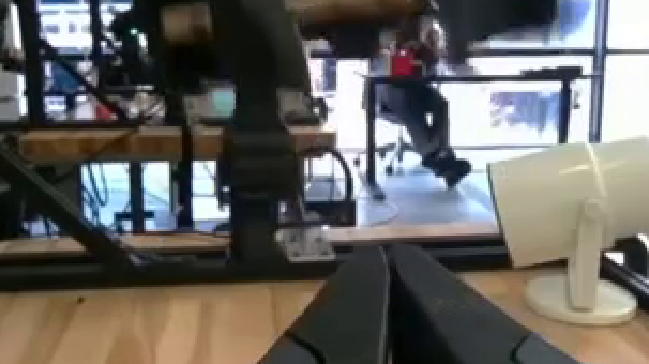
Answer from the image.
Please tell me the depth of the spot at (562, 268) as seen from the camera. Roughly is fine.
About 77 cm
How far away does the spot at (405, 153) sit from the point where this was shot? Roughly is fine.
About 407 cm
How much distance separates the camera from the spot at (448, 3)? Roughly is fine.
About 29 cm
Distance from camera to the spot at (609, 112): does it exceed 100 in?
Yes
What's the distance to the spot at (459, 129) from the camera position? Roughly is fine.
About 413 cm
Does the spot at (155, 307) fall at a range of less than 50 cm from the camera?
No
